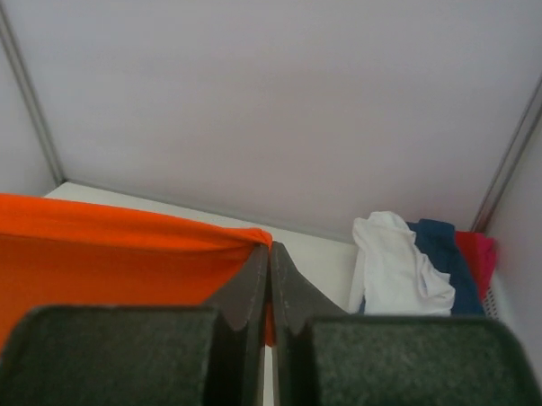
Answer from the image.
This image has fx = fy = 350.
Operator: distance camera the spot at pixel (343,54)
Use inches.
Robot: In camera coordinates, the spot at pixel (343,54) has a depth of 27.0 inches.
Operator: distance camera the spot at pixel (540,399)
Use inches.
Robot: In camera coordinates, the spot at pixel (540,399) has a depth of 1.2 inches.
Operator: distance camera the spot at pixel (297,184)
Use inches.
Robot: In camera coordinates, the spot at pixel (297,184) has a depth of 34.5 inches.
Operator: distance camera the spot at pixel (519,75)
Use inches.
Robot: In camera coordinates, the spot at pixel (519,75) has a depth of 24.4 inches.
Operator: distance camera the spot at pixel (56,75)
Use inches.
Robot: In camera coordinates, the spot at pixel (56,75) has a depth of 36.1 inches.
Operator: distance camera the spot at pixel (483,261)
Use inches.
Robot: In camera coordinates, the spot at pixel (483,261) has a depth of 27.0 inches.
